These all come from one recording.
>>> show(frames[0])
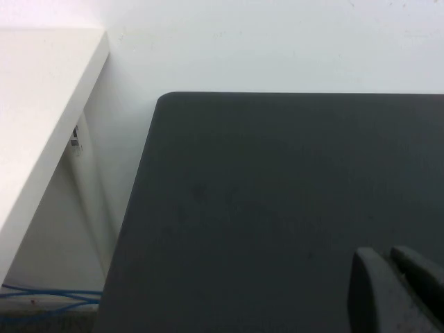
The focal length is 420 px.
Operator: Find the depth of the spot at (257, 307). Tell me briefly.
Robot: Approximately 0.368 m.
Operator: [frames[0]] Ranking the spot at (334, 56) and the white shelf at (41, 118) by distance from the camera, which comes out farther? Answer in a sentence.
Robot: The spot at (334, 56) is farther.
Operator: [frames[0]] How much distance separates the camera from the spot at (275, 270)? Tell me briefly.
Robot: 0.399 m, roughly.
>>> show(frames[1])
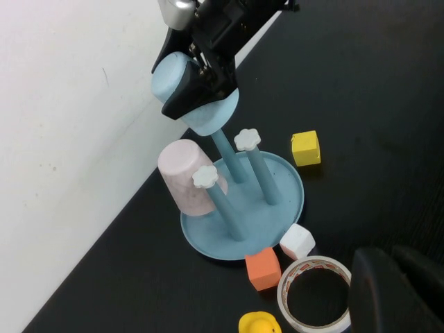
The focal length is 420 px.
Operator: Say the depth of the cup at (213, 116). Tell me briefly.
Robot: 0.500 m, roughly.
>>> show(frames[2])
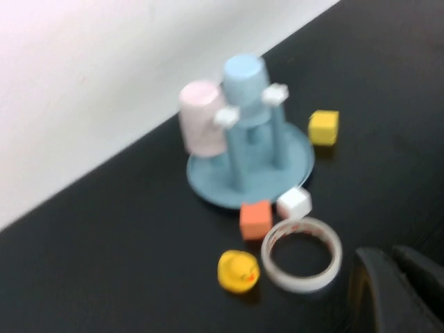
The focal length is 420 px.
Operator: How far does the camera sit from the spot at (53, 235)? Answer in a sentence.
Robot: It's about 0.602 m away.
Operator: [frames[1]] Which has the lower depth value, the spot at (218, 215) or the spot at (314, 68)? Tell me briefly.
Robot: Closer: the spot at (218, 215)
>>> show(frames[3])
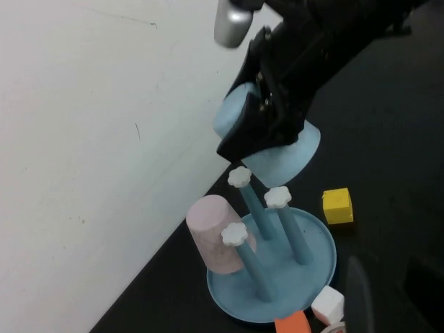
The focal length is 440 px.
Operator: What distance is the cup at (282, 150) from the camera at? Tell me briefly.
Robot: Looks like 0.376 m.
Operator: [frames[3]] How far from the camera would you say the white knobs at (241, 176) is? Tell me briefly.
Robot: 0.583 m.
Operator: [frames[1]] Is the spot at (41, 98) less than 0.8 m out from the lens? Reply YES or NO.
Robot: YES
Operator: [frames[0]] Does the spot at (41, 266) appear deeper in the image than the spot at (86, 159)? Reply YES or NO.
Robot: YES
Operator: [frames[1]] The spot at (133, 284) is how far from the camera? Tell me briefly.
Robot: Looks like 0.611 m.
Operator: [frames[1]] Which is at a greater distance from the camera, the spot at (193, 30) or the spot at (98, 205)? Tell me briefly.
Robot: The spot at (98, 205), I'd say.
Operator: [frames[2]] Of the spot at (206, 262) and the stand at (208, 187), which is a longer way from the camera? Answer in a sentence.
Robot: I'd go with the stand at (208, 187).
